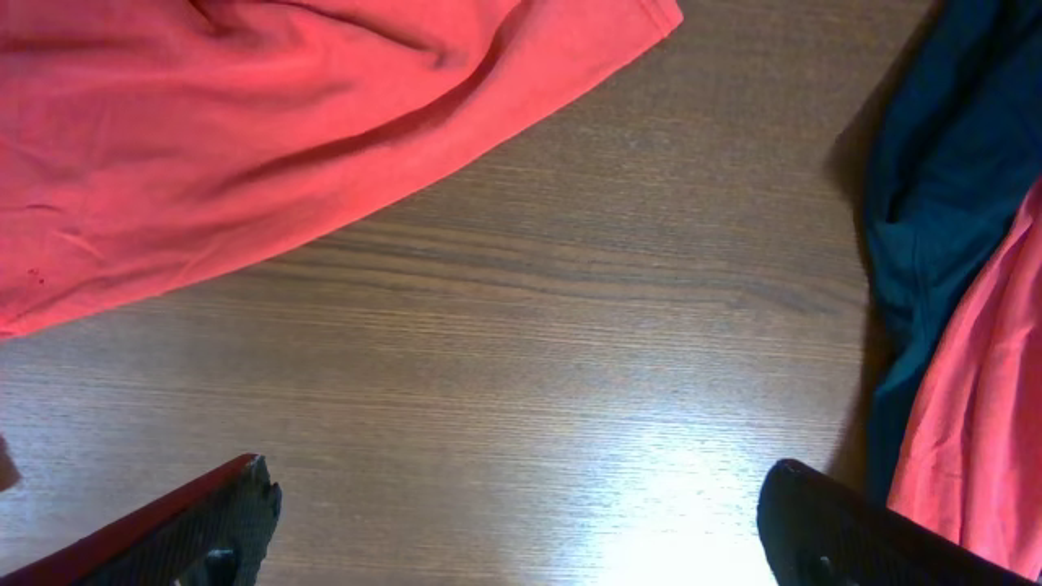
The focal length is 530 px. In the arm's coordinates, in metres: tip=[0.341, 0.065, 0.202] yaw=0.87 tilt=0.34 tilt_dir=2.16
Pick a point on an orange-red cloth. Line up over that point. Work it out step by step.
Orange-red cloth: at (222, 122)
Where the gripper would land: (481, 316)
Gap right in the picture ≈ -0.139 m
Gap up in the picture ≈ 0.105 m
Picture right, in the arm's axes = (cos(yaw), sin(yaw)) = (cos(0.87), sin(0.87)) = (0.645, 0.764)
Picture up, in the arm's axes = (-sin(yaw), cos(yaw)) = (-0.764, 0.645)
Move = gap right × picture right + gap up × picture up = -0.139 × (0.645, 0.764) + 0.105 × (-0.764, 0.645) = (-0.170, -0.038) m
Goal = tip + move = (0.341, 0.065) + (-0.170, -0.038) = (0.171, 0.027) m
Distance to move = √((-0.170)² + (-0.038)²) = 0.174 m
Already lined up (within 0.02 m)? 0.174 ≥ 0.02, so no
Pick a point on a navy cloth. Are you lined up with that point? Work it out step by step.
Navy cloth: at (956, 152)
Where the gripper would land: (481, 316)
Gap right in the picture ≈ 0.260 m
Gap up in the picture ≈ 0.094 m
Picture right, in the arm's axes = (cos(yaw), sin(yaw)) = (cos(0.87), sin(0.87)) = (0.645, 0.764)
Picture up, in the arm's axes = (-sin(yaw), cos(yaw)) = (-0.764, 0.645)
Move = gap right × picture right + gap up × picture up = 0.260 × (0.645, 0.764) + 0.094 × (-0.764, 0.645) = (0.096, 0.259) m
Goal = tip + move = (0.341, 0.065) + (0.096, 0.259) = (0.437, 0.324) m
Distance to move = √(0.096² + 0.259²) = 0.276 m
Lined up (within 0.02 m)? 0.276 ≥ 0.02, so no
